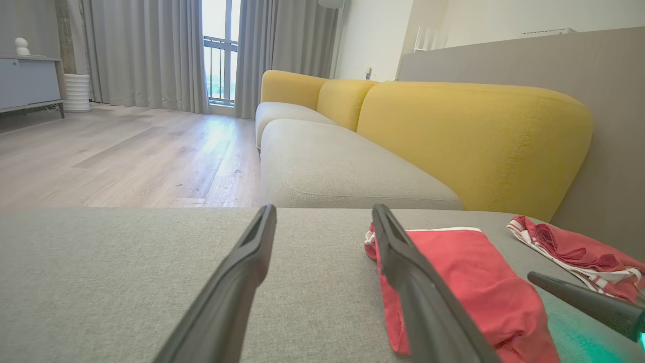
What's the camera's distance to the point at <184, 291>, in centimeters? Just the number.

21.8

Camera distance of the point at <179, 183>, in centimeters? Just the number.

126.9

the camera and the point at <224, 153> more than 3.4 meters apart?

no

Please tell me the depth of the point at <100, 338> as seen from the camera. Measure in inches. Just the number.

6.6

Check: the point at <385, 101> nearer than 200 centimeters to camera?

yes

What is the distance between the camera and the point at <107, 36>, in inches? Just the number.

106.0

